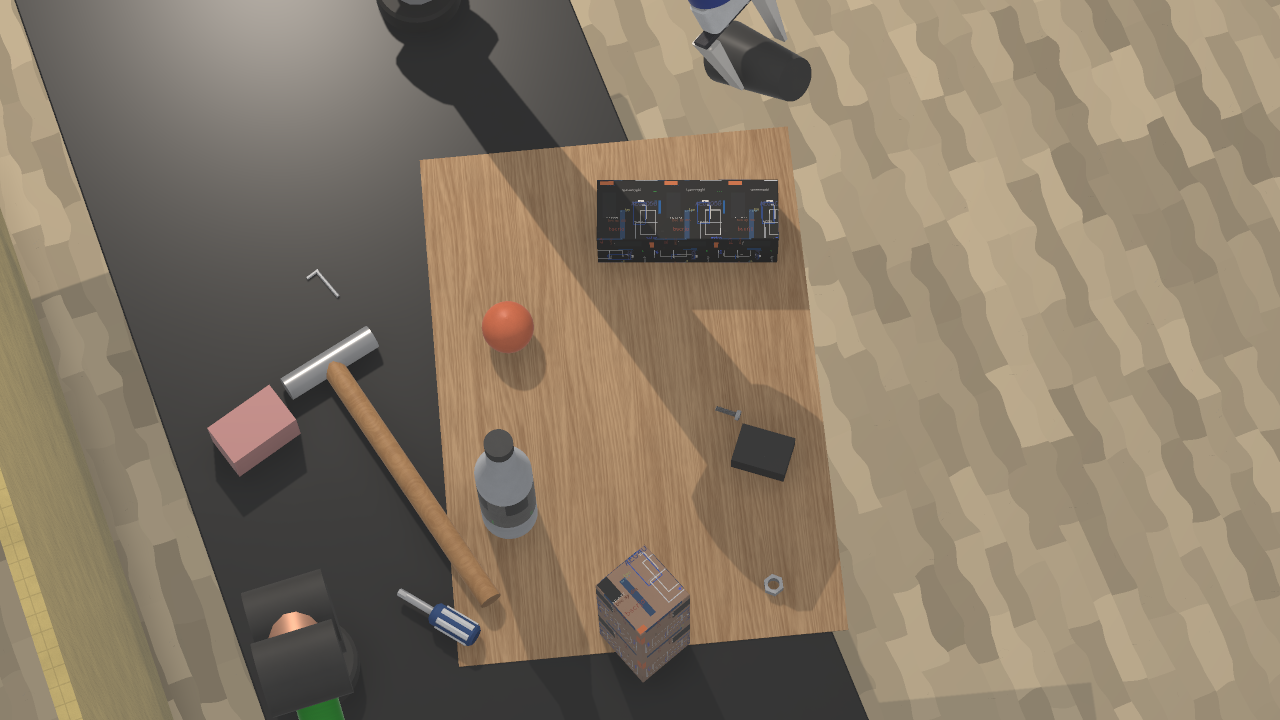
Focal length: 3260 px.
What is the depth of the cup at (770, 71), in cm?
346.2
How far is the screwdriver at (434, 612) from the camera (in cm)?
354.7
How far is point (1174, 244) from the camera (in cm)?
434.7
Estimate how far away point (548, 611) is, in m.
3.458
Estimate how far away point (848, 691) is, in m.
3.425
